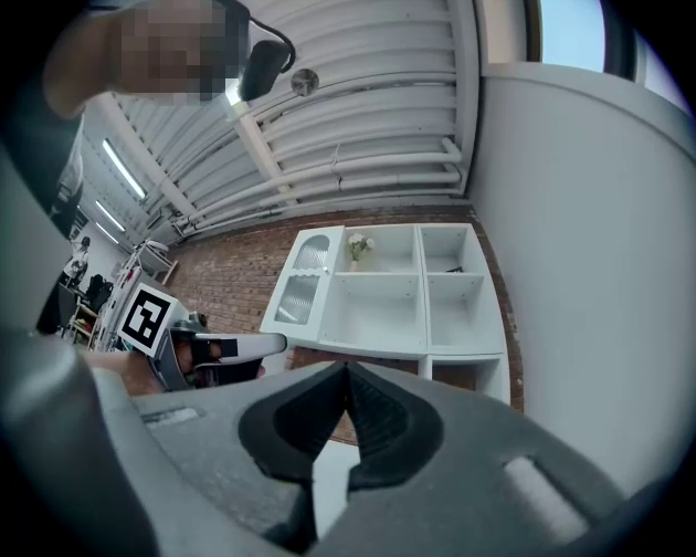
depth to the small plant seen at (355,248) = 93 centimeters
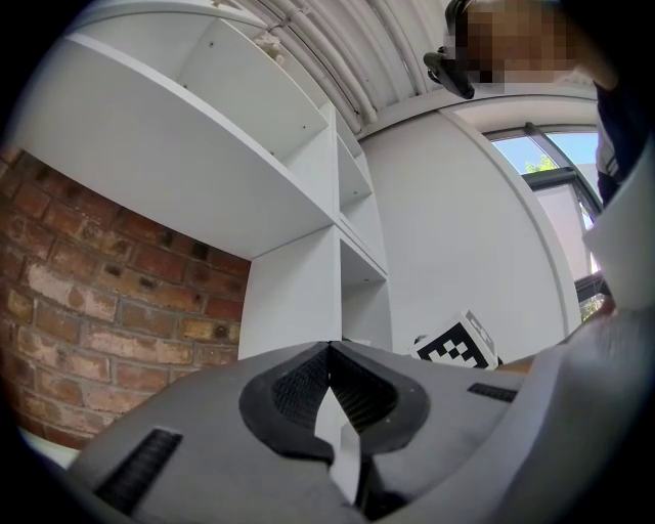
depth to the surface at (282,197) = 17 centimeters
